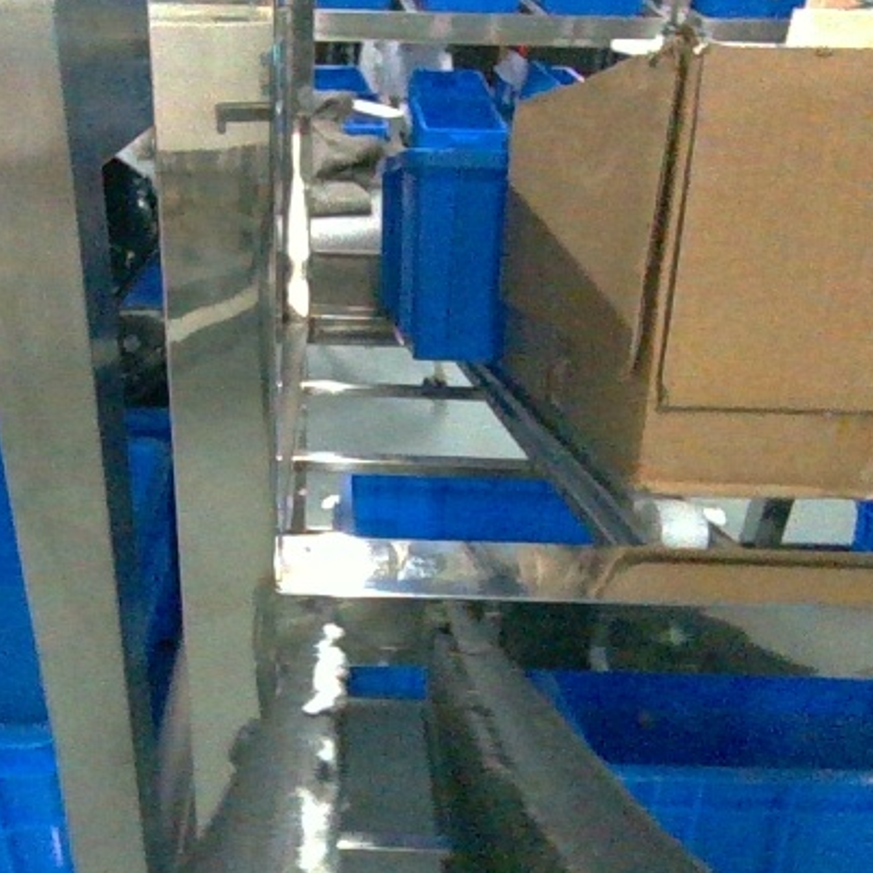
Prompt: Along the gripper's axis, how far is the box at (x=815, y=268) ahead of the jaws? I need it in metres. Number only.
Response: 0.279

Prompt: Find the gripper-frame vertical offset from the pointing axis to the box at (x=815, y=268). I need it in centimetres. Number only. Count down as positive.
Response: +5.6

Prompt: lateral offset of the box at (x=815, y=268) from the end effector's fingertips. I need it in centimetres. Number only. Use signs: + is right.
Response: +20.5

